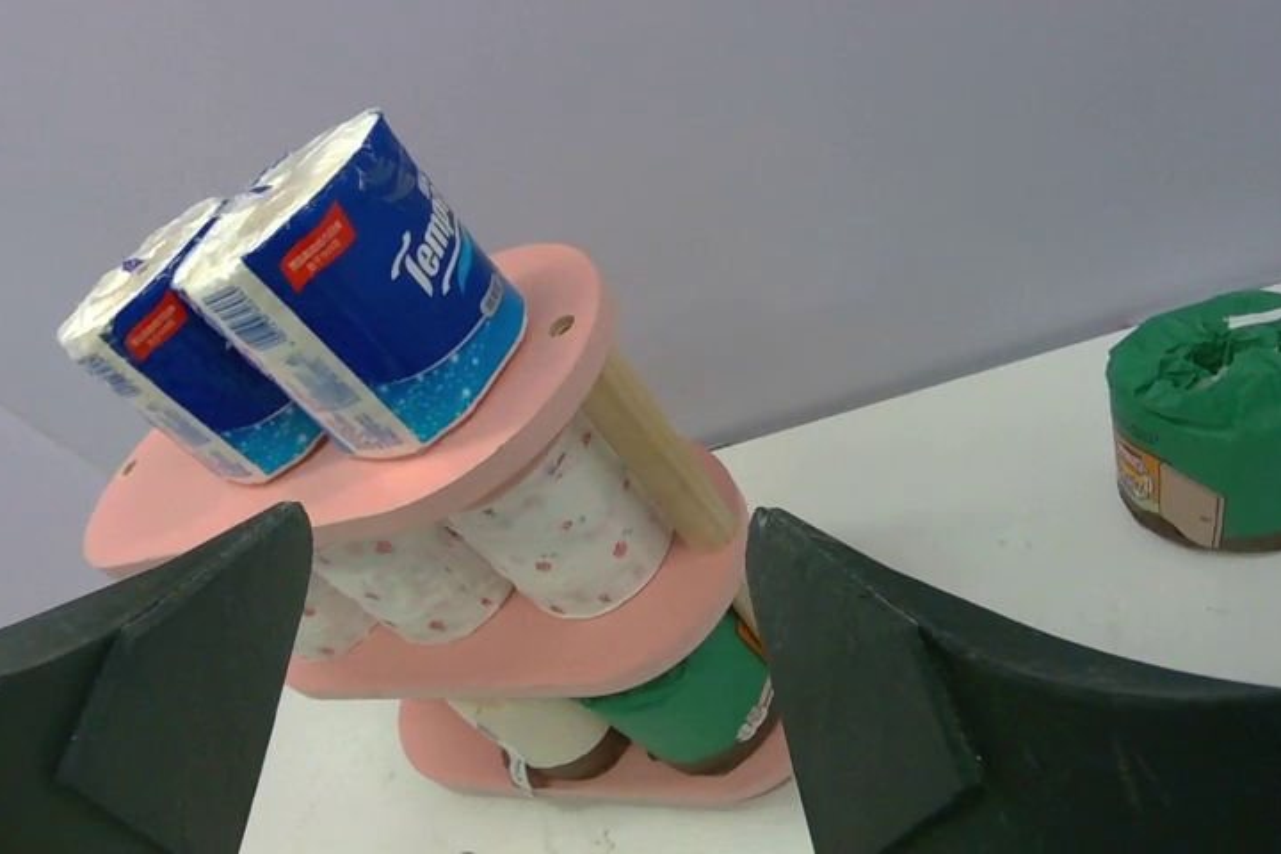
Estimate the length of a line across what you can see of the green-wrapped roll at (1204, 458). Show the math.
Real size ~ 14.6 cm
Edge pixels: (1204, 303), (1204, 547)
Size in pixels = 547 - 303 = 244 px
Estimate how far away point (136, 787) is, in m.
0.085
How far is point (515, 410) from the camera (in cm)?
32.5
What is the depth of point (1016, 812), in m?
0.065
